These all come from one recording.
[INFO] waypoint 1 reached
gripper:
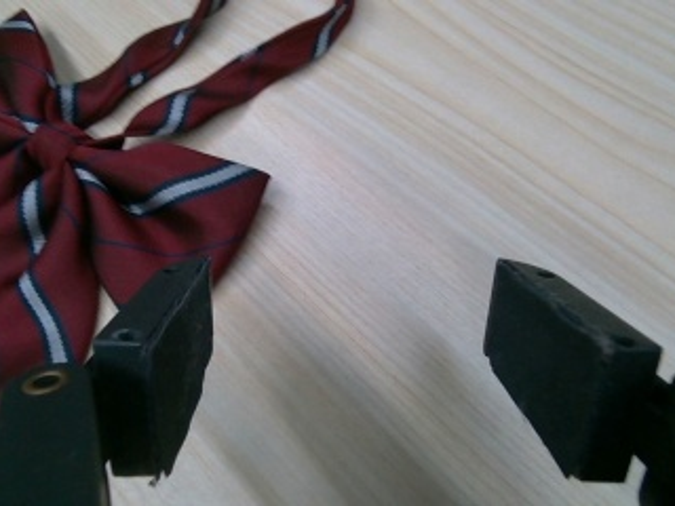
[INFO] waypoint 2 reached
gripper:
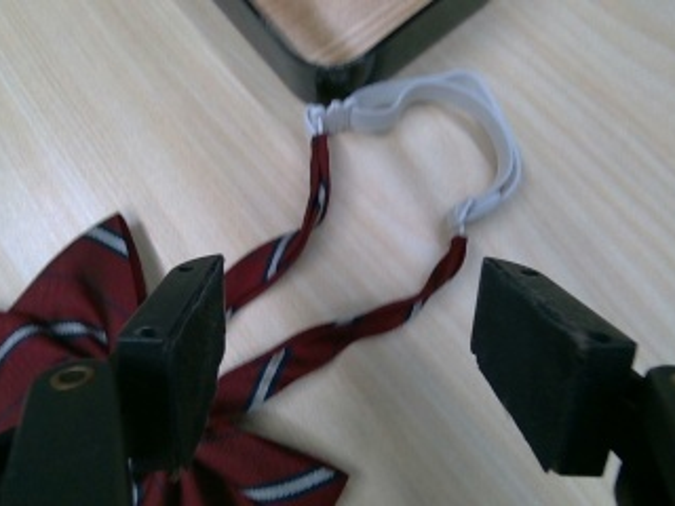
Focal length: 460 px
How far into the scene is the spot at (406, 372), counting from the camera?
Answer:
160 mm.
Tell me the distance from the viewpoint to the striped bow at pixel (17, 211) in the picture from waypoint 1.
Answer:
131 mm.
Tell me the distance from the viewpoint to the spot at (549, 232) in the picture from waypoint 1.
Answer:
141 mm.
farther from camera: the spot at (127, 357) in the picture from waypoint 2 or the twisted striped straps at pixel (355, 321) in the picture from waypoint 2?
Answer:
The twisted striped straps at pixel (355, 321) in the picture from waypoint 2.
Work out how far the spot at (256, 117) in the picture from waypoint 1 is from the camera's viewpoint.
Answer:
155 mm.
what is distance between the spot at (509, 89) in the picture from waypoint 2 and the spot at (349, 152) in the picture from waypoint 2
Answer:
66 mm.
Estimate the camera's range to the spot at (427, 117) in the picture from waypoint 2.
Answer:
176 mm.
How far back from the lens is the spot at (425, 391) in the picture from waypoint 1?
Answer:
123 mm.
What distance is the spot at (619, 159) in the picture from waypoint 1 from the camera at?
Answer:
150 mm.
